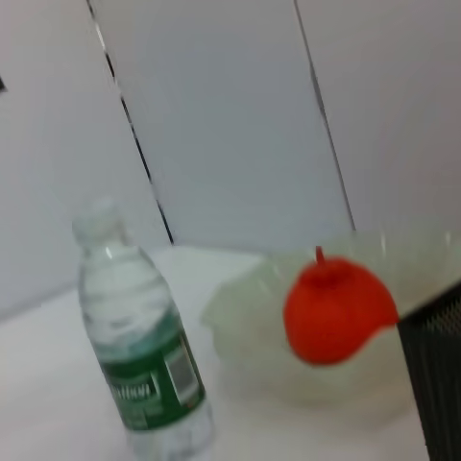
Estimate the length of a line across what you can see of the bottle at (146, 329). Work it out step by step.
Actual size ~ 5.9 cm
Endpoints: (94, 350), (180, 317)
Apparent size = sqrt((180 - 94)**2 + (350 - 317)**2) = 92 px
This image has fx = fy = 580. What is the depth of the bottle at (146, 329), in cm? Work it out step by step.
Depth = focal length * actual size / apparent size = 580 * 5.9 / 92 = 37.2 cm
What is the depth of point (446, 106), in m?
0.463
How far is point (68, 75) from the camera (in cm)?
85.3
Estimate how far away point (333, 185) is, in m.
0.602
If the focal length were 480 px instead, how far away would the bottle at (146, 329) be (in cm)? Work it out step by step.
Depth = focal length * actual size / apparent size = 480 * 5.9 / 92 = 30.8 cm
